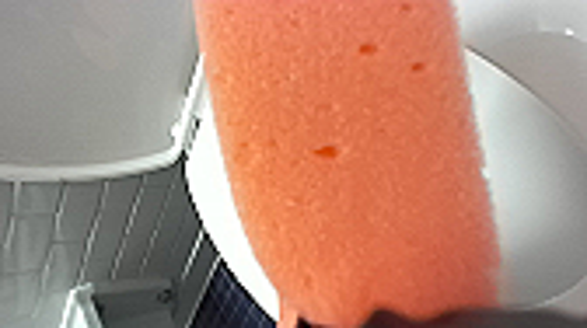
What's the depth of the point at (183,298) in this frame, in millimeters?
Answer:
1104 millimeters
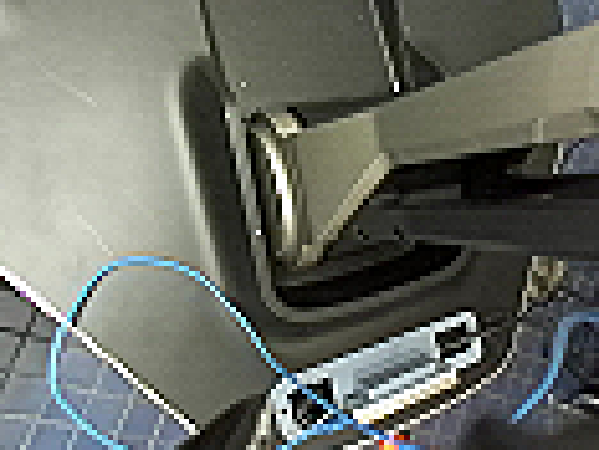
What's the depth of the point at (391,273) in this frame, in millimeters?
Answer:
434 millimeters
